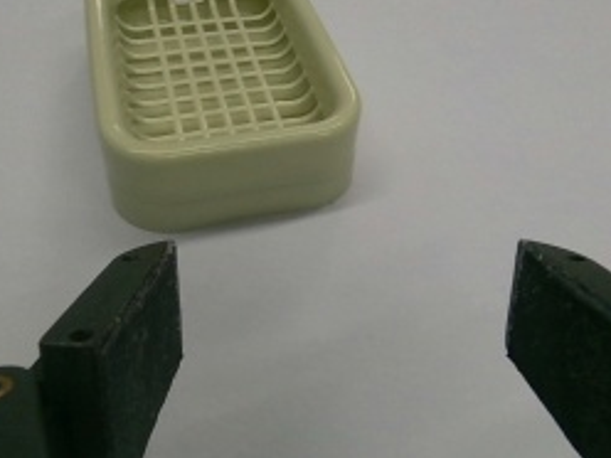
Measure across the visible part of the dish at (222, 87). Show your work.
True size ≈ 8.4 cm
Opposite edges: (97, 105), (342, 61)
Size in the image = √((342 − 97)² + (105 − 61)²) = 249 px
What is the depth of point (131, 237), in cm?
17.7
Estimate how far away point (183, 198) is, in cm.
16.9
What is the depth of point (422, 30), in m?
0.260
